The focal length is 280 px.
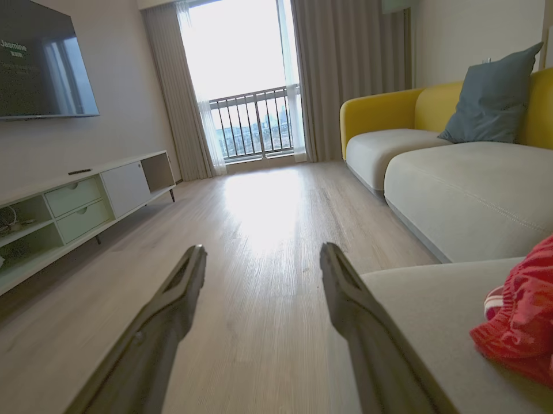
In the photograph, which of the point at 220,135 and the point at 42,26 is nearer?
the point at 42,26

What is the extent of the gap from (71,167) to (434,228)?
2224 millimetres

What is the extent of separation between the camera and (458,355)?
1.044ft

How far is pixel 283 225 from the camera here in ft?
5.663

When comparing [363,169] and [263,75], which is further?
[263,75]

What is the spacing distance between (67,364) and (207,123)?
3079mm

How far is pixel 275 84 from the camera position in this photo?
3.529m

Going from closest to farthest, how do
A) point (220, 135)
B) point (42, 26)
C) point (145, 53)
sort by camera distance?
1. point (42, 26)
2. point (145, 53)
3. point (220, 135)

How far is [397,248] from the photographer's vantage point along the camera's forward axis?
1267 mm

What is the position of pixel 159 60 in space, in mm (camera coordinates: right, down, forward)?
(-1368, -1720, 3256)

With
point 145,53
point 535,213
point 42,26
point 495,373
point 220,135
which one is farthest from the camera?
point 220,135

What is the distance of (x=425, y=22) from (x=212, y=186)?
267.0 cm

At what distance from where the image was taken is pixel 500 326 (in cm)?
28.5

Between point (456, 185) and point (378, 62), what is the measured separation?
113.62 inches

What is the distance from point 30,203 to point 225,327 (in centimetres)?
117.4

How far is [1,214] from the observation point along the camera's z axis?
4.101ft

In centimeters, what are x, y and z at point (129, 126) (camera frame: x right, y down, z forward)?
(-141.1, -77.7, 267.6)

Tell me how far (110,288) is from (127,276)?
0.103m

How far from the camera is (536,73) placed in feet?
4.133

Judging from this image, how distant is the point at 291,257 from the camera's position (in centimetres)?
132.8

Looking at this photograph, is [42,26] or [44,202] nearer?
[44,202]

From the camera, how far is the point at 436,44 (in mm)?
2656

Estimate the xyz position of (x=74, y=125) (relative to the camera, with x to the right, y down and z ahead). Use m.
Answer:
(-1.482, -0.597, 1.999)
